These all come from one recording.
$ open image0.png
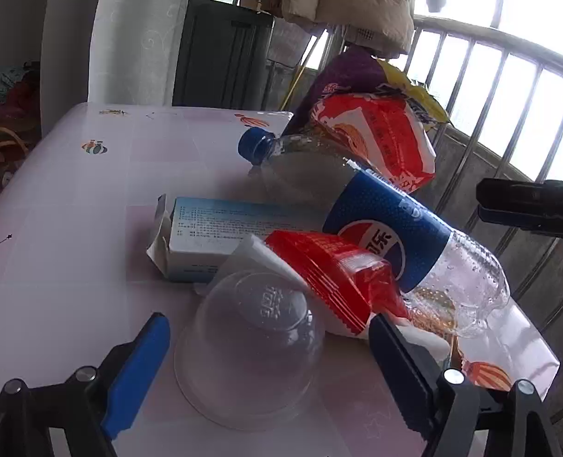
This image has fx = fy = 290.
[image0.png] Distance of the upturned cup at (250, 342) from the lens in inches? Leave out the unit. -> 4.4
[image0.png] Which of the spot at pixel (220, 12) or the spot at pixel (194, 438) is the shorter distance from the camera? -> spot at pixel (194, 438)
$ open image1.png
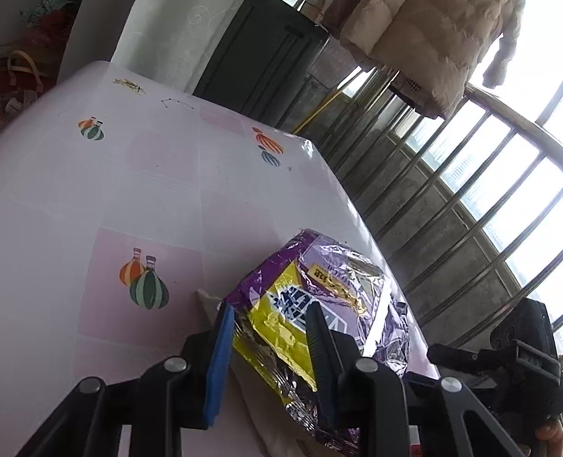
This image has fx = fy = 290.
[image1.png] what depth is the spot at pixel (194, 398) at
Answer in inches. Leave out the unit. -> 2.6
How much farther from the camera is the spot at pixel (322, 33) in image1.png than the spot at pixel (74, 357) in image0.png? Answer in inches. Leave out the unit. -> 27.0
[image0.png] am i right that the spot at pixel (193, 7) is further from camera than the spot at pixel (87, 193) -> yes
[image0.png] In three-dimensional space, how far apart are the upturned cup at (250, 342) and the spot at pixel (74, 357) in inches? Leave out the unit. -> 4.0
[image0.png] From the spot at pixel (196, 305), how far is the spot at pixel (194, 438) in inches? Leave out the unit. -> 3.4
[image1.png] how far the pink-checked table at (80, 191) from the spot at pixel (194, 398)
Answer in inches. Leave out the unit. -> 9.0
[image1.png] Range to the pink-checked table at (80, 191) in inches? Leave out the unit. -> 8.3
